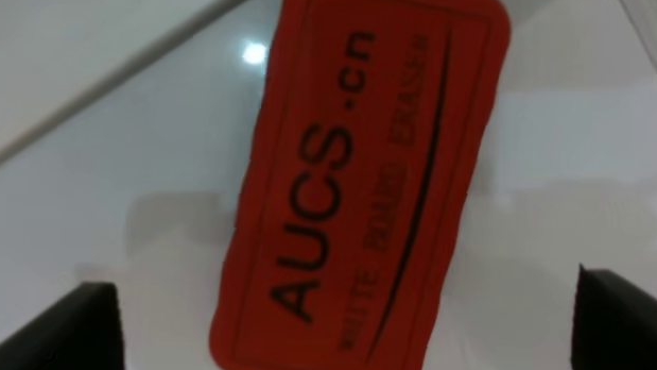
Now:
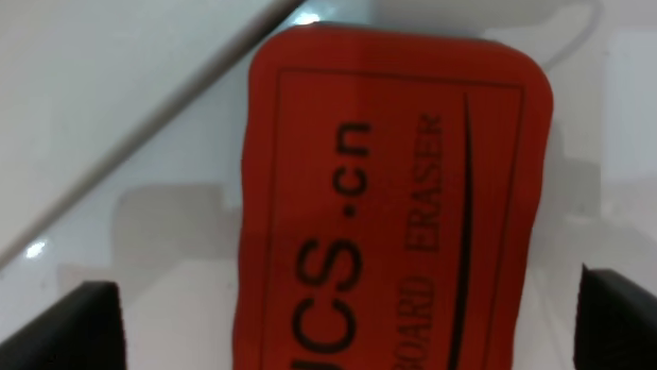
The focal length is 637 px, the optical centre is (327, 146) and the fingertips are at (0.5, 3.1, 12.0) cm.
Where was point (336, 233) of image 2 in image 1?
[336, 121]
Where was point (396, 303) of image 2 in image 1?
[375, 183]
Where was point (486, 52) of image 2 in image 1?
out of view
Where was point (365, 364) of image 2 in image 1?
[344, 232]
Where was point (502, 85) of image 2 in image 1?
[473, 15]
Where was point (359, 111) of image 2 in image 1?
[368, 23]
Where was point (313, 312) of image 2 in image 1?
[308, 184]
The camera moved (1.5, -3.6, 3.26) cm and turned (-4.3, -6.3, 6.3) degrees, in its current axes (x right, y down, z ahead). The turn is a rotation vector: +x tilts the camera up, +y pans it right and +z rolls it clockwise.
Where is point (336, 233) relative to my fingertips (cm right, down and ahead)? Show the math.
Match in image 1: (336, 121)
Lens distortion: small
Corrected for the turn = (336, 121) rotated by (4.3, 6.3, -6.3) degrees = (401, 68)
Disparity in y = 68 - 233 = -165 px
Pixels from centre = 68 - 146 = -78 px
Depth = (focal length * move down - pixels from centre * move ahead) / disparity = (637 * (-3.6) - (-78) * 3.26) / (-165) = (-2293.2 - (-254.28)) / (-165) = -2038.92 / (-165) = 12.4 cm
Right of the camera = (x - centre x) * depth / focal length = (336 - 327) * 12.4 / 637 = 0.2 cm
Down from the camera = (y - centre y) * depth / focal length = (233 - 146) * 12.4 / 637 = 1.7 cm
From the fingertips = (right, down, depth) - fingertips = (0.2, 1.7, 12.4) - (0.5, 3.1, 12.0) = (-0.3, -1.4, 0.4) cm
Between the fingers? maybe
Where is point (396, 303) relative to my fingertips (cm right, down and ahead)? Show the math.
Match in image 1: (375, 183)
Lens distortion: small
Corrected for the turn = (375, 183) rotated by (4.3, 6.3, -6.3) degrees = (447, 126)
Disparity in y = 126 - 303 = -177 px
Pixels from centre = 126 - 146 = -20 px
Depth = (focal length * move down - pixels from centre * move ahead) / disparity = (637 * (-3.6) - (-20) * 3.26) / (-177) = (-2293.2 - (-65.2)) / (-177) = -2228 / (-177) = 12.6 cm
Right of the camera = (x - centre x) * depth / focal length = (396 - 327) * 12.6 / 637 = 1.4 cm
Down from the camera = (y - centre y) * depth / focal length = (303 - 146) * 12.6 / 637 = 3.1 cm
From the fingertips = (right, down, depth) - fingertips = (1.4, 3.1, 12.6) - (0.5, 3.1, 12.0) = (0.9, 0.0, 0.6) cm
Between the fingers? yes
